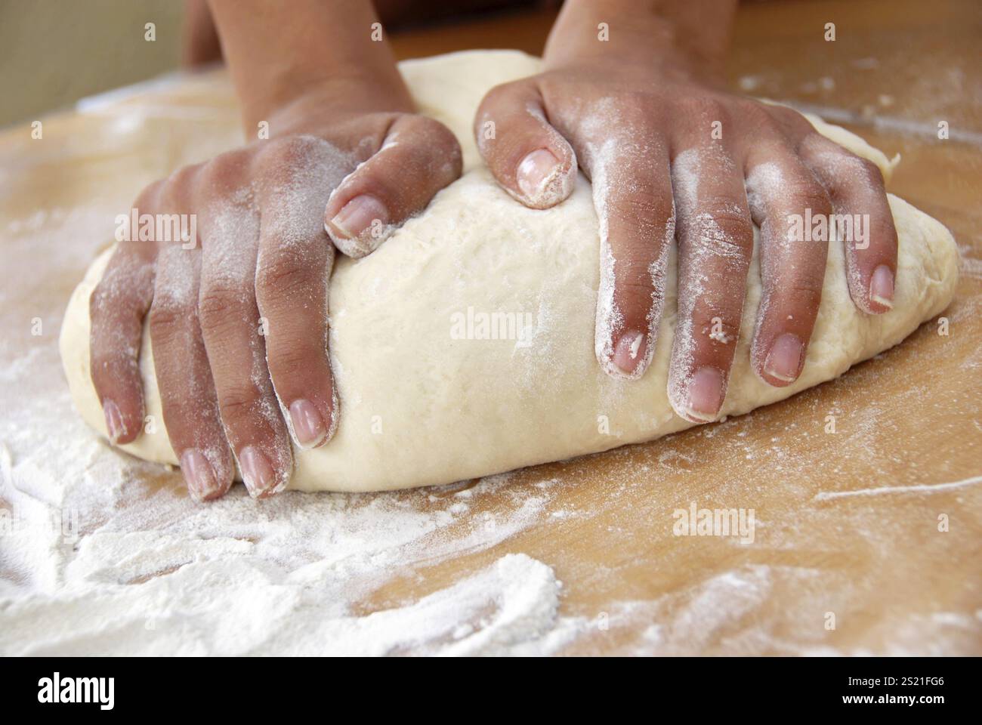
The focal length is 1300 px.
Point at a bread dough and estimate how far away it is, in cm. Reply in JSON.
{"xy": [534, 285], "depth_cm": 36.2}
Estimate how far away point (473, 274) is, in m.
0.364
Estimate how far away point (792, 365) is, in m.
0.356
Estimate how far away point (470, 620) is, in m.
0.324
